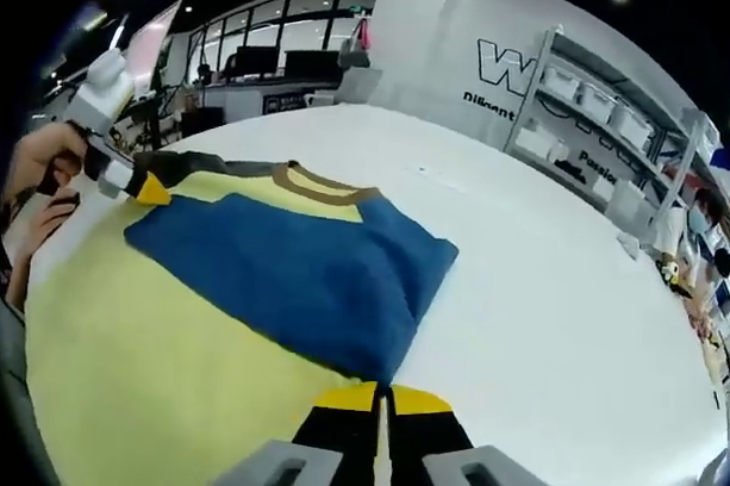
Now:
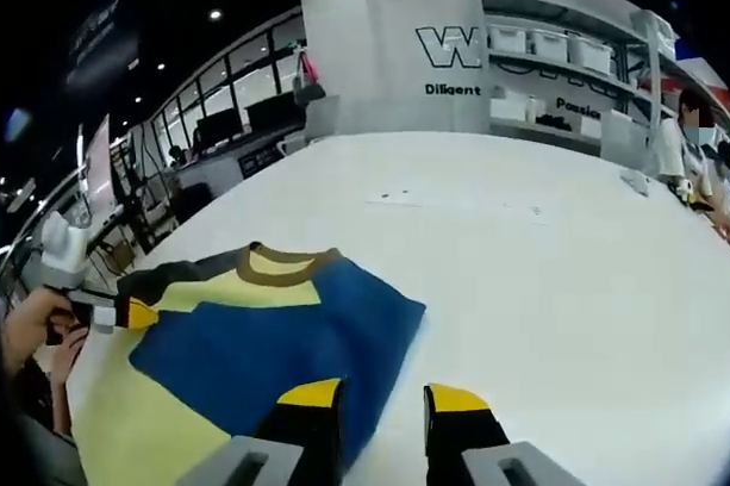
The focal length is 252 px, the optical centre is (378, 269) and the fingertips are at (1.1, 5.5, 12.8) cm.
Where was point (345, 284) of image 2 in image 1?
[388, 217]
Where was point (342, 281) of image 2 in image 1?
[385, 214]
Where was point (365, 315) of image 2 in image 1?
[407, 238]
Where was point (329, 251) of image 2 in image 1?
[371, 189]
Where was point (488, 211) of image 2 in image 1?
[507, 213]
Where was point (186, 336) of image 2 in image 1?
[201, 223]
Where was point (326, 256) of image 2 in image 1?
[369, 192]
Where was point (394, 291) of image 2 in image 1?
[431, 235]
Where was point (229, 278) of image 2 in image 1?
[263, 182]
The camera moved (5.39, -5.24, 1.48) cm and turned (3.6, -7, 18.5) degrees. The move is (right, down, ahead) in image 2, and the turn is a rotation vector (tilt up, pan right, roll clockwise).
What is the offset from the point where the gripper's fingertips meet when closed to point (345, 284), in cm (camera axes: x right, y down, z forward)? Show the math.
In image 1: (388, 217)
Lens distortion: small
Without the rotation = (388, 217) rotated by (-3.6, 7, -18.5) degrees = (404, 227)
Parallax in x = 404 − 345 = 59 px
Pixels from centre = 404 − 378 = 26 px
Depth = (focal length × move right − pixels from centre × move ahead) / parallax = (252 × 5.39 − 26 × 1.48) / 59 = (1358.28 − 38.48) / 59 = 1319.8 / 59 = 22.4 cm
Right of the camera = (x − centre x) × depth / focal length = (345 − 378) × 22.4 / 252 = -2.9 cm
Down from the camera = (y − centre y) × depth / focal length = (284 − 269) × 22.4 / 252 = 1.3 cm
Offset = (right, down, depth) − fingertips = (-2.9, 1.3, 22.4) − (1.1, 5.5, 12.8) = (-4.0, -4.2, 9.6) cm
Between the fingers? no
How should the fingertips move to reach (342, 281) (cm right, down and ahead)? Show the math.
In image 1: (385, 214)
Lens distortion: small
Without the rotation = (385, 214) rotated by (-3.6, 7, -18.5) degrees = (400, 226)
Parallax in x = 400 − 342 = 58 px
Pixels from centre = 400 − 378 = 22 px
Depth = (focal length × move right − pixels from centre × move ahead) / parallax = (252 × 5.39 − 22 × 1.48) / 58 = (1358.28 − 32.56) / 58 = 1325.72 / 58 = 22.9 cm
Right of the camera = (x − centre x) × depth / focal length = (342 − 378) × 22.9 / 252 = -3.3 cm
Down from the camera = (y − centre y) × depth / focal length = (281 − 269) × 22.9 / 252 = 1.1 cm
Offset = (right, down, depth) − fingertips = (-3.3, 1.1, 22.9) − (1.1, 5.5, 12.8) = (-4.4, -4.4, 10.1) cm
Between the fingers? no
